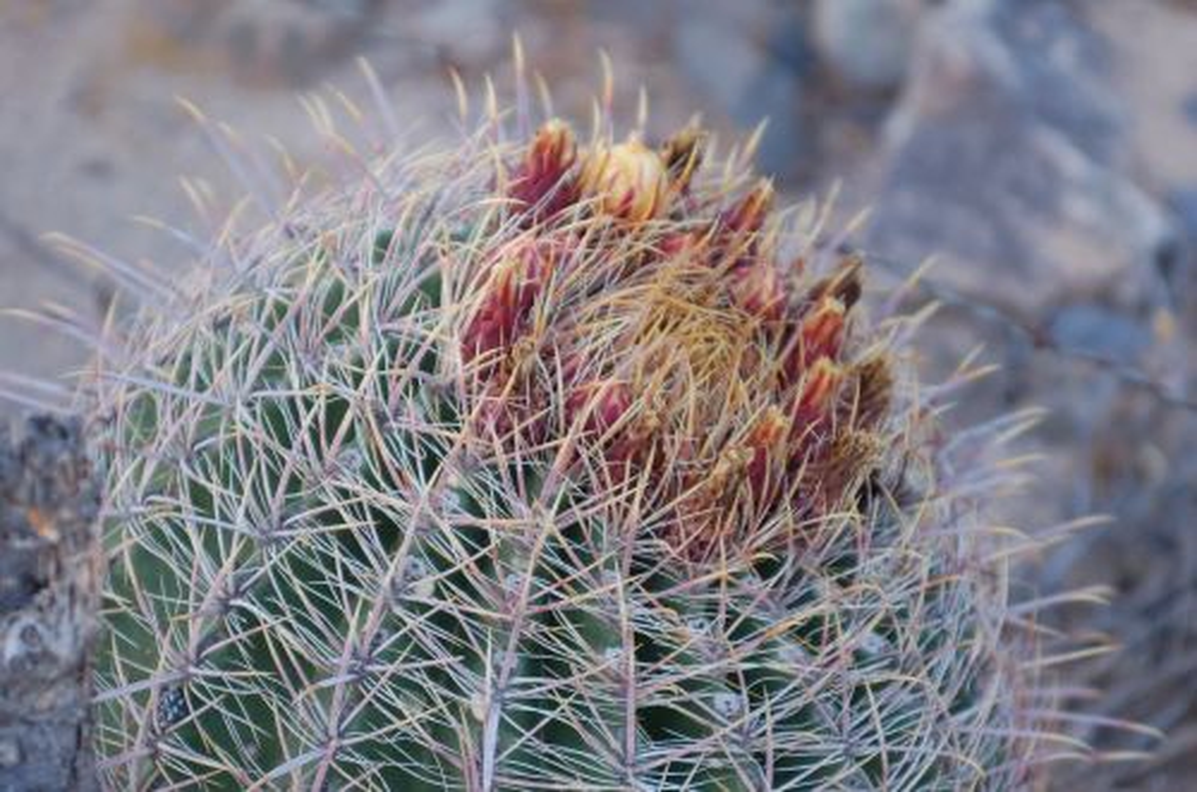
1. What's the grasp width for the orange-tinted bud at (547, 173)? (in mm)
roughly 20 mm
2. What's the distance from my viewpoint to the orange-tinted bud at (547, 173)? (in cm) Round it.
roughly 96 cm
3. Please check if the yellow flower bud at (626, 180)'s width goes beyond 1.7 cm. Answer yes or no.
yes
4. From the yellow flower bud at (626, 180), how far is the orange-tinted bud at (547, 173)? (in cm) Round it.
roughly 3 cm
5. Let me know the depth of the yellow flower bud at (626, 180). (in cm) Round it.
roughly 96 cm
